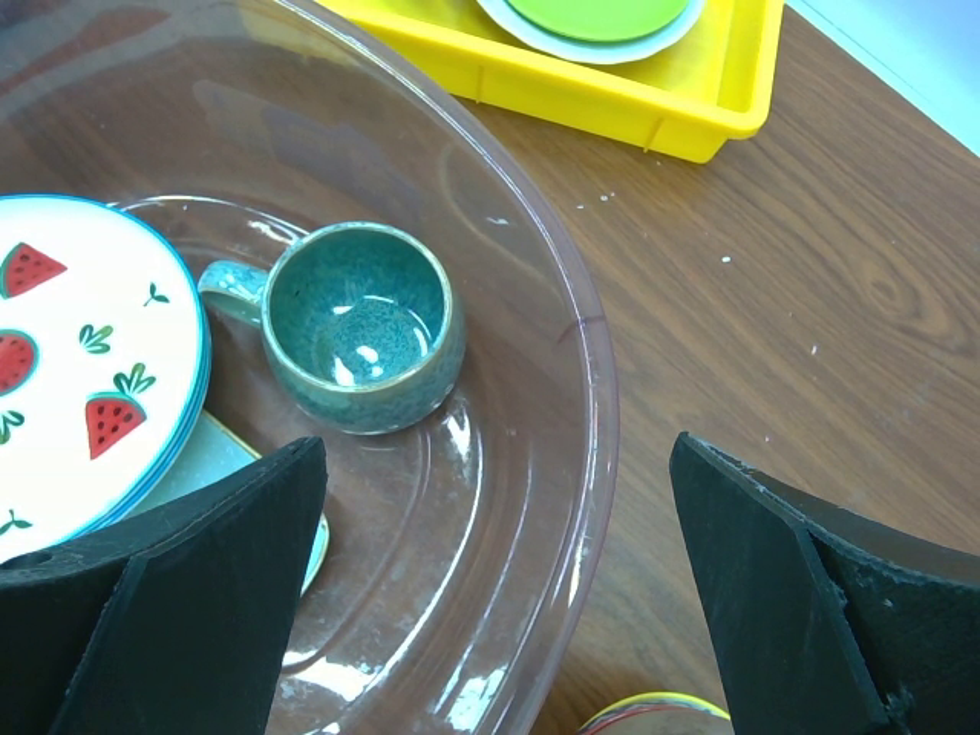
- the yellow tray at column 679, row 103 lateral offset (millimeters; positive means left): -112
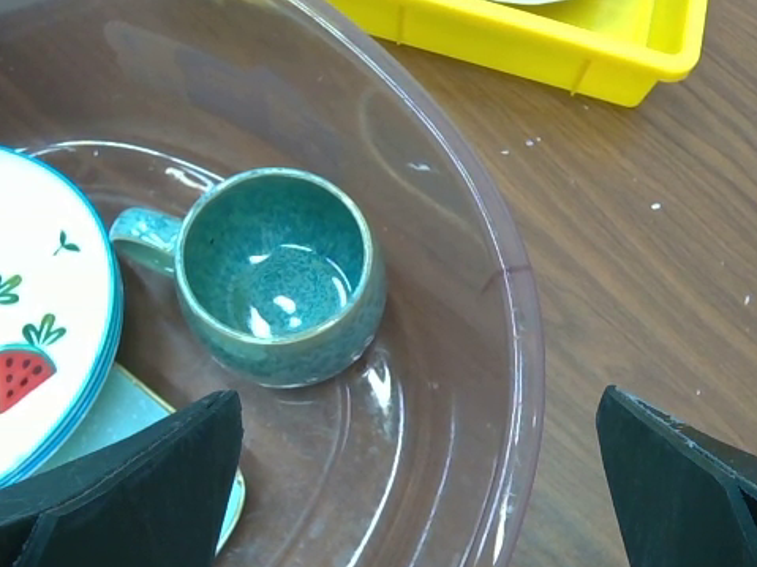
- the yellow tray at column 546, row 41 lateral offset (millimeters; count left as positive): -76
